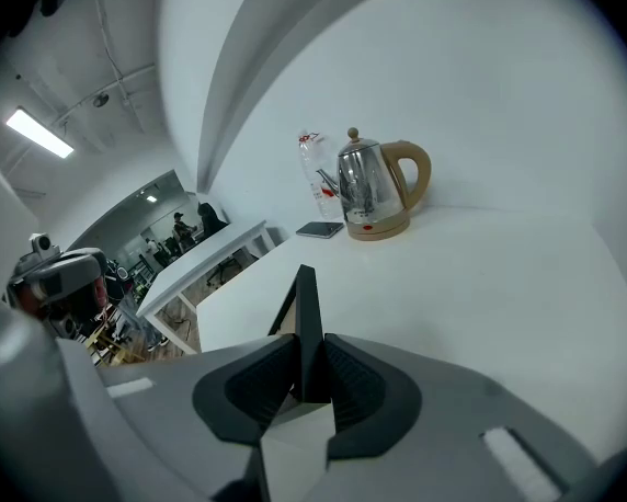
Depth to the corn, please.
No corn in this image
